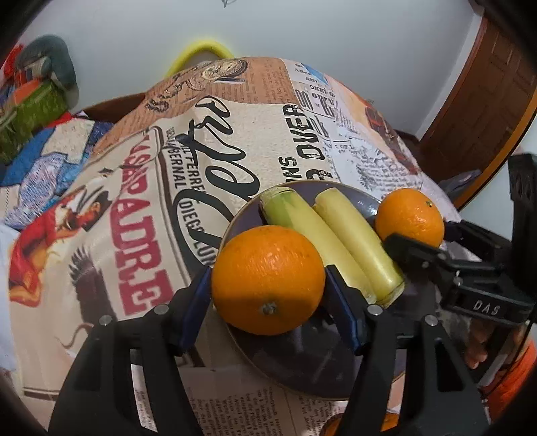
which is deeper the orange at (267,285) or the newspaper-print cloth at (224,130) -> Of the orange at (267,285) and the newspaper-print cloth at (224,130), the more distant from the viewpoint is the newspaper-print cloth.
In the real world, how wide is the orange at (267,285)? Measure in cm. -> Edge to edge, the orange at (267,285) spans 5.5 centimetres.
